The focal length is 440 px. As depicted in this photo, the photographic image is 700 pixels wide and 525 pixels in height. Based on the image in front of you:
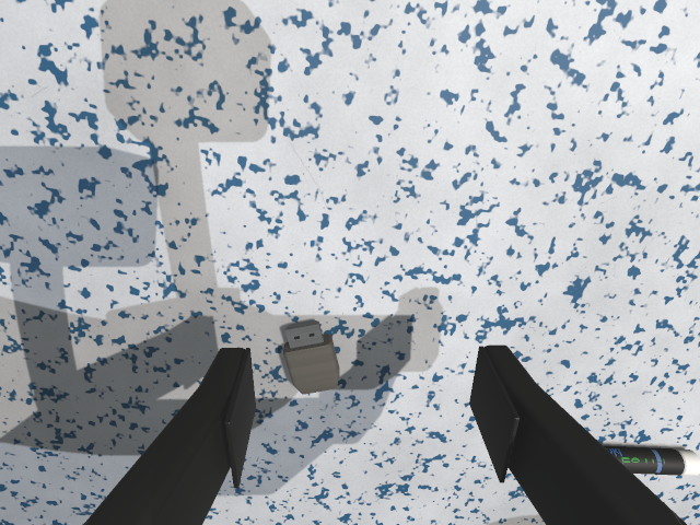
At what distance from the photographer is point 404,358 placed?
19.5 centimetres

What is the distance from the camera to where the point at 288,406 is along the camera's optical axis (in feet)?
0.667

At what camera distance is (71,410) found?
20.0 cm

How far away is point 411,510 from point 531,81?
210mm

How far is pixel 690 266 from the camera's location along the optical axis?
181 millimetres

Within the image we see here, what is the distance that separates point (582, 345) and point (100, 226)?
20.4 centimetres

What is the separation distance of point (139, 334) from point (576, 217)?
18.3cm

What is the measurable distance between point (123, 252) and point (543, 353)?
0.180 metres

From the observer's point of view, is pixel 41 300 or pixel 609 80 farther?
pixel 41 300

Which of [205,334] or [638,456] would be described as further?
[638,456]

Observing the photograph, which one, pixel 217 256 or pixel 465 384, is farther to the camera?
pixel 465 384

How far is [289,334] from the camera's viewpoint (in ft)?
0.591

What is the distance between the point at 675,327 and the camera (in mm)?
193

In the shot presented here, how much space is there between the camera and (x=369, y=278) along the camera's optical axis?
17.9 centimetres

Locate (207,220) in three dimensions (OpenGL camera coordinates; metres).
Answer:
(-0.054, 0.016, -0.167)

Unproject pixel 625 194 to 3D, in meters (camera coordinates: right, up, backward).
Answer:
(0.104, 0.026, -0.169)

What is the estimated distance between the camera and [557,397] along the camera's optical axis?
0.206 meters

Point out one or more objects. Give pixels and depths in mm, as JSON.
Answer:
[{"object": "plug", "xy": [311, 358], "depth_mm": 182}, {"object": "marker", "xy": [657, 461], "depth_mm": 210}]
